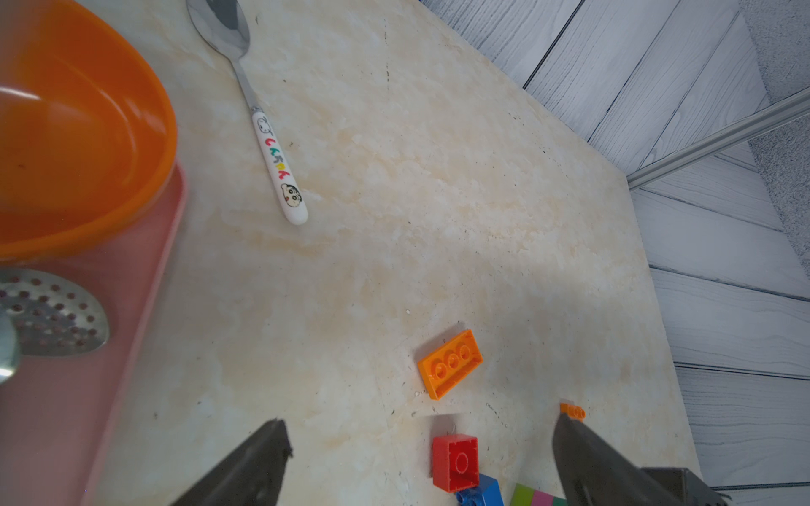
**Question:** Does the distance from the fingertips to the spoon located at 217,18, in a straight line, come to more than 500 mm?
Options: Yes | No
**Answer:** No

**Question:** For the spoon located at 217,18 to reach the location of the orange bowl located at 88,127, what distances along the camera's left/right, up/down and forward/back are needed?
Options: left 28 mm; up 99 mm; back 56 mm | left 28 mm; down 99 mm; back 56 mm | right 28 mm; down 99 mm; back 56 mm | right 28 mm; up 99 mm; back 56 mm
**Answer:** left 28 mm; down 99 mm; back 56 mm

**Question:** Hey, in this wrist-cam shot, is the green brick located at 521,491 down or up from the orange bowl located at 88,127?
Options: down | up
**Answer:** down

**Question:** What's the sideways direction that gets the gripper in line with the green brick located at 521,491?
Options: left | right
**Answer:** right

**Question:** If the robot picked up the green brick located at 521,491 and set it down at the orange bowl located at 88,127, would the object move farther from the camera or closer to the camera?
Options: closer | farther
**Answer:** closer

